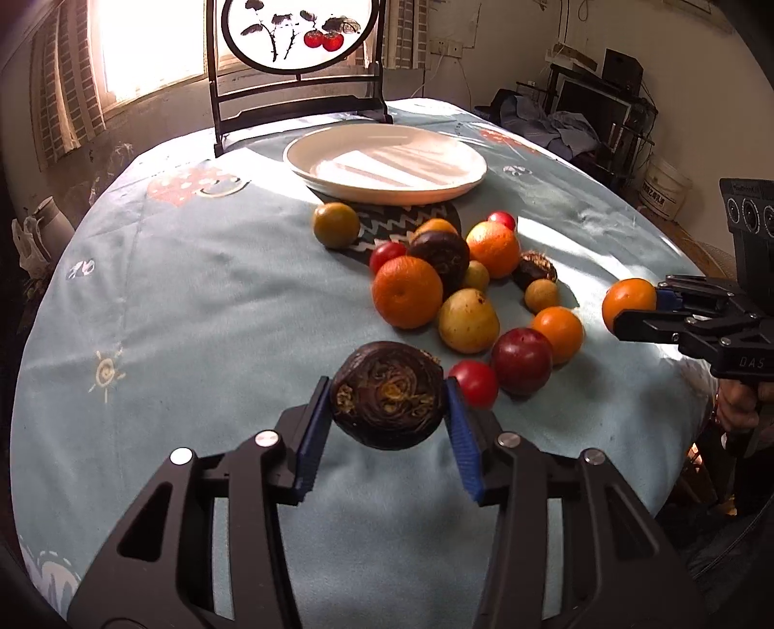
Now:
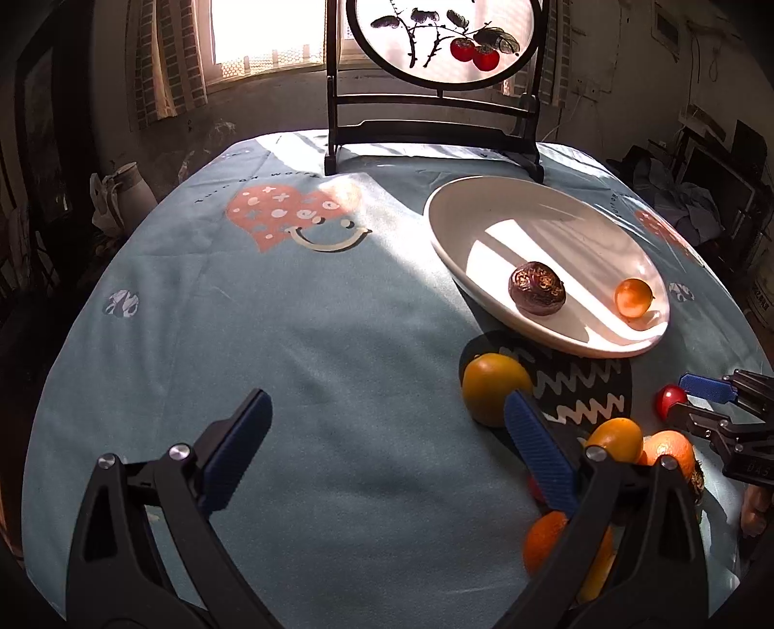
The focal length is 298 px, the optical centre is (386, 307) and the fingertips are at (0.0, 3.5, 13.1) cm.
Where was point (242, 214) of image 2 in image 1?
[159, 192]
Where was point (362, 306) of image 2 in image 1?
[248, 214]
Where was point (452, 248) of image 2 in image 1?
[306, 169]
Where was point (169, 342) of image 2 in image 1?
[122, 274]
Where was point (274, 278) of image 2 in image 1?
[190, 217]
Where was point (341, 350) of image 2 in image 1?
[237, 236]
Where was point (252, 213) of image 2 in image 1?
[167, 190]
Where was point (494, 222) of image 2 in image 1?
[341, 153]
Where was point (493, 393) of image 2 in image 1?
[327, 219]
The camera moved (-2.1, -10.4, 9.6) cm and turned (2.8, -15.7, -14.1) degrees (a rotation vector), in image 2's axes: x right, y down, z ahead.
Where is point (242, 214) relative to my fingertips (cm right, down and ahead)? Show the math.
Same point in image 1: (159, 192)
Lens distortion: too large to triangulate
Estimated depth ≈ 28.7 cm
Right of the camera ≈ -15.8 cm
Down from the camera ≈ -10.2 cm
Offset = (right, down, depth) - fingertips = (-15.8, -10.2, 28.7) - (0.0, 3.5, 13.1) = (-15.8, -13.7, 15.6) cm
Is that point where the fingertips would close? no
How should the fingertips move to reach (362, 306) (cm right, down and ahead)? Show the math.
Same point in image 1: (248, 214)
Lens distortion: too large to triangulate
Estimated depth ≈ 21.2 cm
Right of the camera = (x - centre x) · depth / focal length = (362 - 386) · 21.2 / 298 = -1.7 cm
Down from the camera = (y - centre y) · depth / focal length = (306 - 307) · 21.2 / 298 = -0.1 cm
Offset = (right, down, depth) - fingertips = (-1.7, -0.1, 21.2) - (0.0, 3.5, 13.1) = (-1.7, -3.6, 8.1) cm
Is that point where the fingertips would close? no
